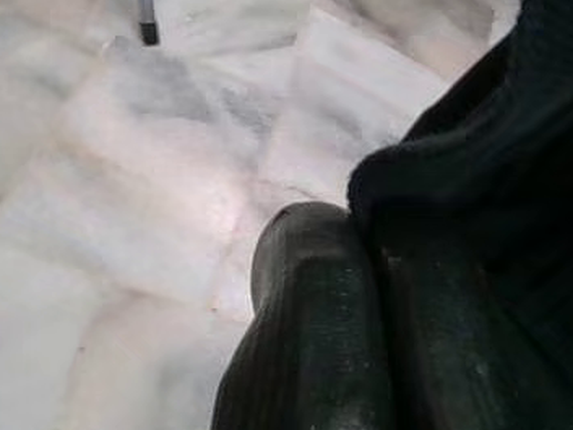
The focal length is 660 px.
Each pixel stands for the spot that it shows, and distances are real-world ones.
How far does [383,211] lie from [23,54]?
89.9 centimetres

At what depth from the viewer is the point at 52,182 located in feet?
2.635

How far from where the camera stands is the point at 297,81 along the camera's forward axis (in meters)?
0.964

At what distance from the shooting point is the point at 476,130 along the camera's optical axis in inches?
2.83

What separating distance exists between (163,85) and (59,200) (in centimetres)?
22.1

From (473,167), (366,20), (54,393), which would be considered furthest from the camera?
(366,20)

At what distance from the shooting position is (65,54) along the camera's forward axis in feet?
2.922

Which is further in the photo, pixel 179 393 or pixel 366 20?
pixel 366 20

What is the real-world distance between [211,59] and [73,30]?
0.637ft

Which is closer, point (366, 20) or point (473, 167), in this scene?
point (473, 167)

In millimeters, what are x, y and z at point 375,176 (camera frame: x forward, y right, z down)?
(80, 11, -5)

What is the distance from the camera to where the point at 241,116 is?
2.987ft

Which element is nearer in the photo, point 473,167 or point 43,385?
point 473,167

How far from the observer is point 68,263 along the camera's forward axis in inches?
30.09

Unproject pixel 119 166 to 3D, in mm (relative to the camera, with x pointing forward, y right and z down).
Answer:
(832, -211, -62)

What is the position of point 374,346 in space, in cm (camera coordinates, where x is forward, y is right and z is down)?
(6.1, 0.8, 1.2)

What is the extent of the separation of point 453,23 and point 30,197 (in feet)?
2.455

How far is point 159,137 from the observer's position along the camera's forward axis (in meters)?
0.865

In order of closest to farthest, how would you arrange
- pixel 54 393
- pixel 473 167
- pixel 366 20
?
pixel 473 167, pixel 54 393, pixel 366 20

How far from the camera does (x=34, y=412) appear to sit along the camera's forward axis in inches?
26.91

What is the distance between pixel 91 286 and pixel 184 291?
0.105 m

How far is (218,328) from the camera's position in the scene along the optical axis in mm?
770
